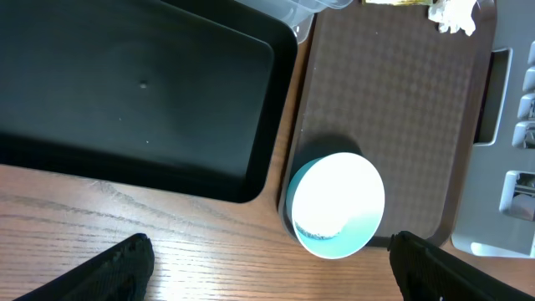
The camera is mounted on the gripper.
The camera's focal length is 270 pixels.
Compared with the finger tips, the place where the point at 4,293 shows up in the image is lower.
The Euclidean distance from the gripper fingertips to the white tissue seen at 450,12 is 41.6 cm.
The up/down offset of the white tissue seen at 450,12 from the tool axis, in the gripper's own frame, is 8.1 cm up.
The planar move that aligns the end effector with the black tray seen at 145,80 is 12.1 cm left and 1.7 cm up.
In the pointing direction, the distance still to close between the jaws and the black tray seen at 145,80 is 19.7 cm.
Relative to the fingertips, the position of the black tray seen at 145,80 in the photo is higher.
